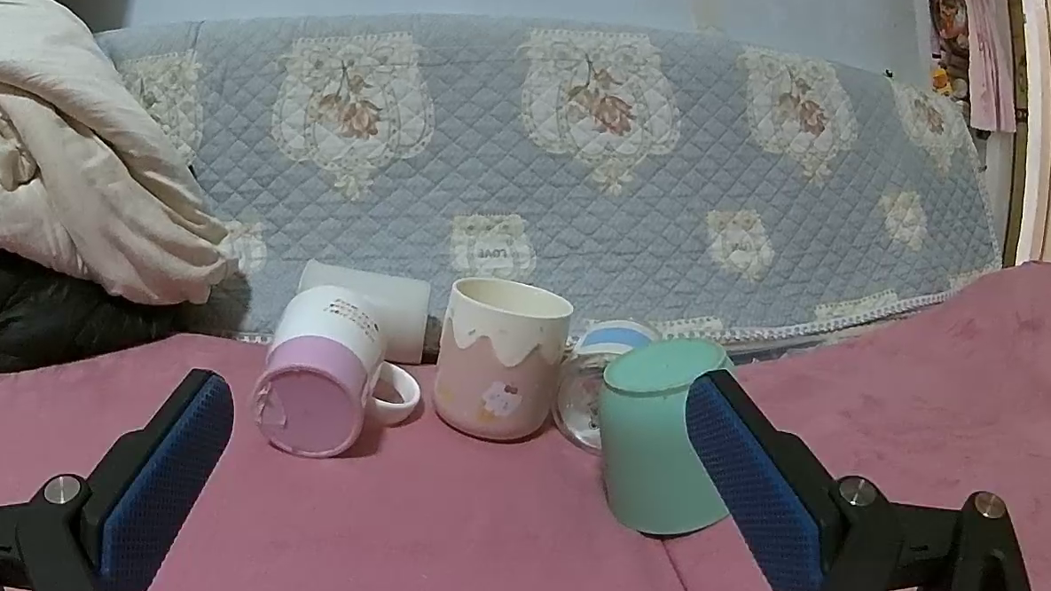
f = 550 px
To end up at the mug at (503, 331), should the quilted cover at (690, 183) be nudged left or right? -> left
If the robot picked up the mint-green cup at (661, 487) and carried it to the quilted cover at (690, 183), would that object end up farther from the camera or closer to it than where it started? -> farther
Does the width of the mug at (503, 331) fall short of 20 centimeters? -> yep
